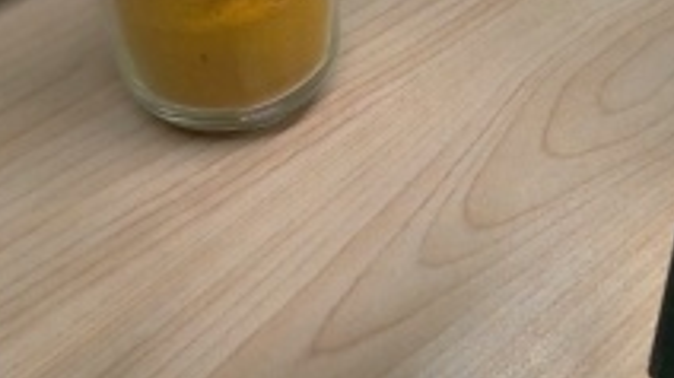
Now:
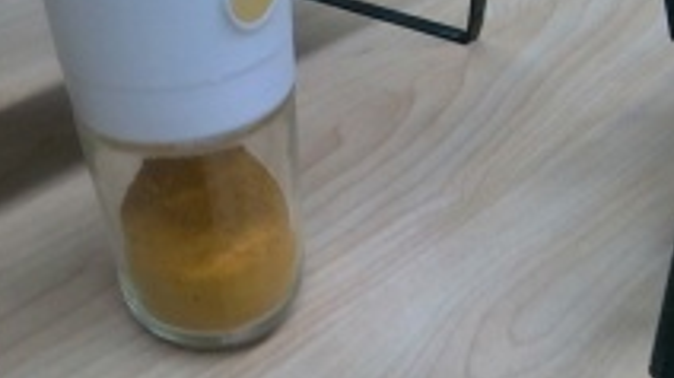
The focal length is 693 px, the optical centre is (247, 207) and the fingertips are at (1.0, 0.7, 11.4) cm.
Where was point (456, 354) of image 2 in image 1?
[530, 126]
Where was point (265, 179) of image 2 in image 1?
out of view
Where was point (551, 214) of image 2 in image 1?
out of view
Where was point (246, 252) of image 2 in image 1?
out of view
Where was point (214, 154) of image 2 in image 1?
out of view
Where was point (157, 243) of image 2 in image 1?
out of view
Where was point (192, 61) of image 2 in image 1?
out of view
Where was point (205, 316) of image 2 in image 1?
[217, 84]
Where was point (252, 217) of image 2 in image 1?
out of view
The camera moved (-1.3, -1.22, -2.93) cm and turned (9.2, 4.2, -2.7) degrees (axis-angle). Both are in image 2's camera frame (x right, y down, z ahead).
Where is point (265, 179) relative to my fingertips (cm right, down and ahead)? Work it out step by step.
Same point in image 1: out of view, so can't triangulate
Depth ≈ 23.8 cm
Right of the camera = (x − centre x) × depth / focal length = (265 − 247) × 23.8 / 693 = 0.6 cm
Down from the camera = (y − centre y) × depth / focal length = (179 − 207) × 23.8 / 693 = -1.0 cm
From the fingertips = (right, down, depth) − fingertips = (0.6, -1.0, 23.8) − (1.0, 0.7, 11.4) = (-0.4, -1.7, 12.4) cm
Would the fingertips close on that exact spot? no
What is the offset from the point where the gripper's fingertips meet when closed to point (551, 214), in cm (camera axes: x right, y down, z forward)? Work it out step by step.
Same point in image 1: out of view, so can't triangulate
Depth ≈ 33.9 cm
Right of the camera = (x − centre x) × depth / focal length = (551 − 247) × 33.9 / 693 = 14.9 cm
Down from the camera = (y − centre y) × depth / focal length = (214 − 207) × 33.9 / 693 = 0.3 cm
From the fingertips = (right, down, depth) − fingertips = (14.9, 0.3, 33.9) − (1.0, 0.7, 11.4) = (13.9, -0.4, 22.5) cm
Would the fingertips close on that exact spot? no
